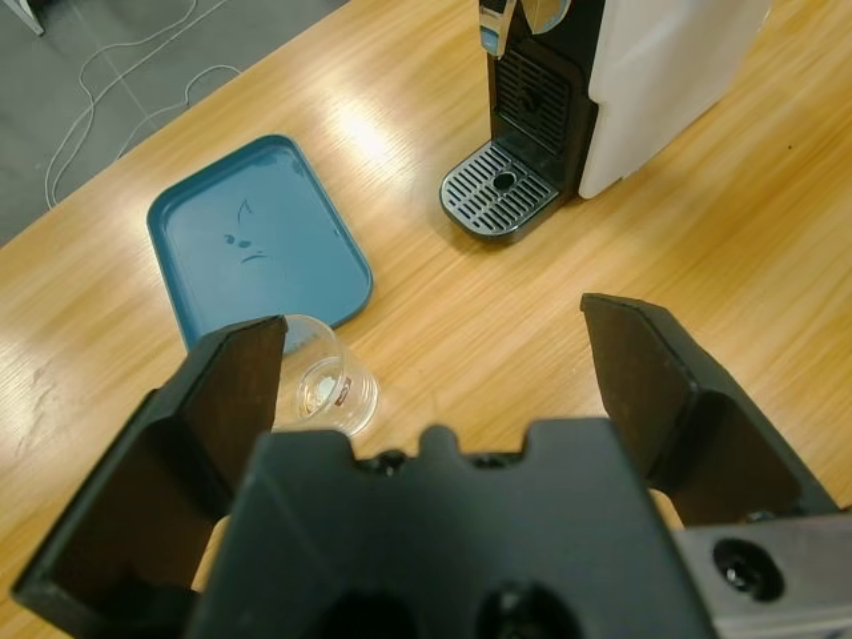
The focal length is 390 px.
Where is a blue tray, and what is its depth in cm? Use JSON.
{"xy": [253, 242], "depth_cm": 37.8}
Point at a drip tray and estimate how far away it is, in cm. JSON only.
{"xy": [493, 193], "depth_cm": 32.7}
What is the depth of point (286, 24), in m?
1.747
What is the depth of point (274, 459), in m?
0.055
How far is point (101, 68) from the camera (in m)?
1.884
